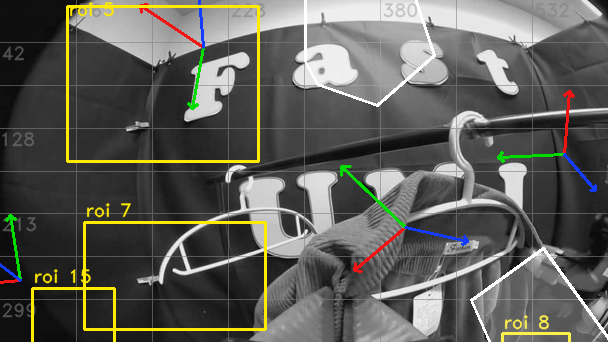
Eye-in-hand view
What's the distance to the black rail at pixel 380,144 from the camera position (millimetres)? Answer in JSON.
{"answer_mm": 211}

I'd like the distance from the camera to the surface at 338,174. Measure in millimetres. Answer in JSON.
{"answer_mm": 682}

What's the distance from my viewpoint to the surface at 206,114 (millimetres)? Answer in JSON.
{"answer_mm": 809}

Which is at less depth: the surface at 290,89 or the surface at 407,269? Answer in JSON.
{"answer": "surface at 407,269"}

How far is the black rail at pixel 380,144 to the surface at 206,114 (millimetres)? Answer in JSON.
{"answer_mm": 790}

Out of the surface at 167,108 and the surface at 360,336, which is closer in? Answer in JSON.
{"answer": "surface at 360,336"}

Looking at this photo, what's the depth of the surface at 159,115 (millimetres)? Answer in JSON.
{"answer_mm": 841}

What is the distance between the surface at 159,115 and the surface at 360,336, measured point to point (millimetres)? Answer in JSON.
{"answer_mm": 1098}

